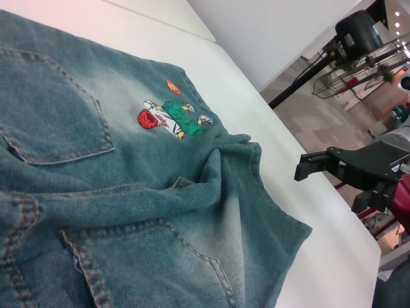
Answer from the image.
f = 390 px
Operator: So how far away from us is the spot at pixel x=96, y=45 in this picture in mm?
Robot: 400mm
Operator: So how far away from us is the spot at pixel x=77, y=209 in this picture in mm?
Robot: 206mm
Operator: So how far away from us is the spot at pixel x=107, y=274 in this picture in mm?
Robot: 214mm
Operator: So how far away from us is the spot at pixel x=217, y=53 in this picture in mm?
Robot: 906mm
